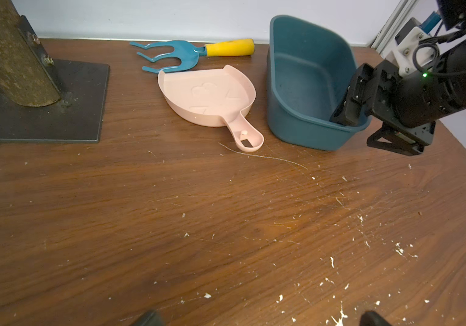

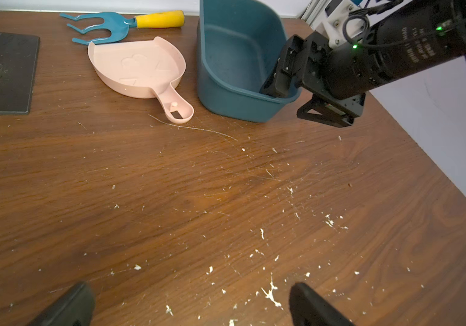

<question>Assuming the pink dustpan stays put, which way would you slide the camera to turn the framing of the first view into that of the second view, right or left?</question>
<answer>right</answer>
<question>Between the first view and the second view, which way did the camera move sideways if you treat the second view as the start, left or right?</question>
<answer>left</answer>
